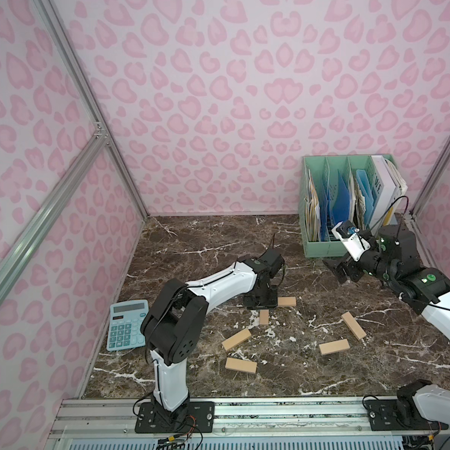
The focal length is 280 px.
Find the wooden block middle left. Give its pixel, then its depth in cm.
(233, 341), 87.9 cm
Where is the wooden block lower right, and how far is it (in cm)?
(340, 345), 86.9 cm
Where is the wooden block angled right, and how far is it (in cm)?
(357, 329), 89.2 cm
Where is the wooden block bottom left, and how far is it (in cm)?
(239, 364), 83.0 cm
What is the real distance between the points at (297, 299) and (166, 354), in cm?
55.8
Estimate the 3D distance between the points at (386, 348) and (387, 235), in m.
0.477
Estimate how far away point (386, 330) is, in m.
0.904
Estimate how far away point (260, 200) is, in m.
1.224
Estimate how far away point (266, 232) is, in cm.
117.1
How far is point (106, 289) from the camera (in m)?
1.005
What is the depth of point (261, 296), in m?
0.780
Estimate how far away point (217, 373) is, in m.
0.827
